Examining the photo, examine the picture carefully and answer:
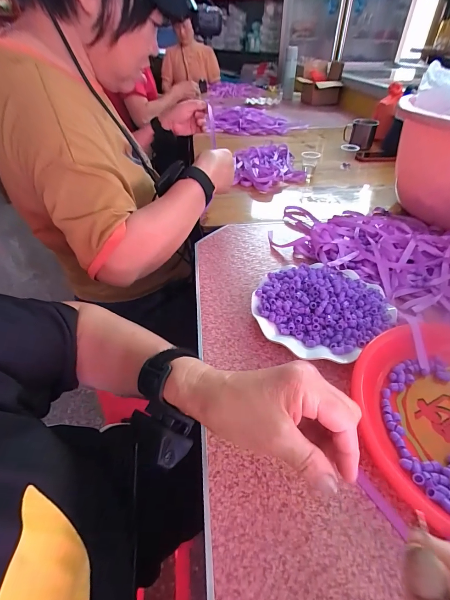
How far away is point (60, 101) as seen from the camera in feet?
1.32

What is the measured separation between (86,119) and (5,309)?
0.976 feet

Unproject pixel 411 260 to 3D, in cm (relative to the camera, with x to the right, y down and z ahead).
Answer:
(29.8, -6.1, 45.5)

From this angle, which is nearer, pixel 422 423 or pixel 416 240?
pixel 422 423

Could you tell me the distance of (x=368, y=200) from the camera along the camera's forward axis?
759 millimetres

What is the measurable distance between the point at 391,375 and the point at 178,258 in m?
0.52

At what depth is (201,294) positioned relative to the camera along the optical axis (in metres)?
0.45

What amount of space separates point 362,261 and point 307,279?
0.13 meters

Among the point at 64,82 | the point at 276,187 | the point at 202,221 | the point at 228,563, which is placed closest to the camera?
the point at 228,563

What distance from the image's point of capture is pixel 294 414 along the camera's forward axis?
195mm

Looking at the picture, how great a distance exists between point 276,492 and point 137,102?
1.53m

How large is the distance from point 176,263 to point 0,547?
572 mm

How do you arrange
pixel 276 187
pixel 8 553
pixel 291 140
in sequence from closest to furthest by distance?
pixel 8 553, pixel 276 187, pixel 291 140

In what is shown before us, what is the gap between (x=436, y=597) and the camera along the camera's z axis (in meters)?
0.10

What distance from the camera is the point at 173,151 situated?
0.82 metres

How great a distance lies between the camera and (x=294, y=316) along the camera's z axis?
370 mm

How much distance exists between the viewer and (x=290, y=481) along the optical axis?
0.24 metres

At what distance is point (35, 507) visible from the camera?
0.20 metres

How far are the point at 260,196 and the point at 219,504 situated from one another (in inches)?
26.03

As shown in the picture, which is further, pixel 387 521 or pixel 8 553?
pixel 387 521

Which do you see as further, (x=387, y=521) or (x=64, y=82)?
(x=64, y=82)

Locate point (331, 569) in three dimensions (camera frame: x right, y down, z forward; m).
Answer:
(0.079, 0.200, 0.200)

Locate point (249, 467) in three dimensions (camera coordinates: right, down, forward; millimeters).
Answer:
(23, 154, 257)
